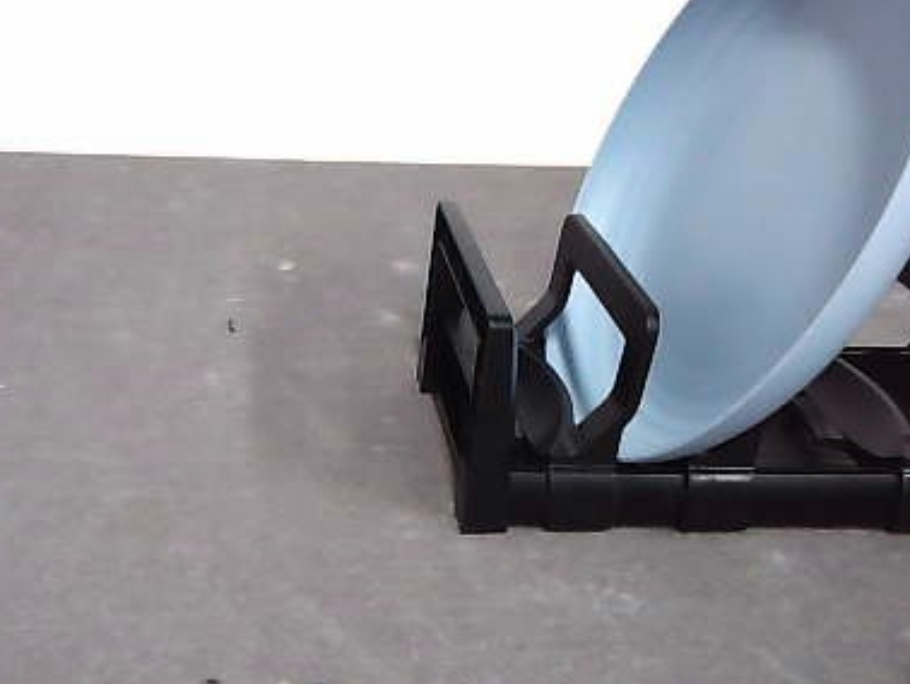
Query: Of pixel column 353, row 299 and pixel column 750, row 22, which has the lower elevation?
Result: It's pixel column 353, row 299.
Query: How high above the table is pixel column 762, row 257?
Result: It's 8.3 cm up.
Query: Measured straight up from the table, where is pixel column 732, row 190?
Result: It's 9.3 cm up.
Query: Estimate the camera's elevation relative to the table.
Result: The camera is at 21.3 cm.
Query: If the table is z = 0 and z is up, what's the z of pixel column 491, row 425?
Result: Its height is 3.9 cm.
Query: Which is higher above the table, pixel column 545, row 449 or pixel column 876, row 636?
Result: Pixel column 545, row 449 is higher.
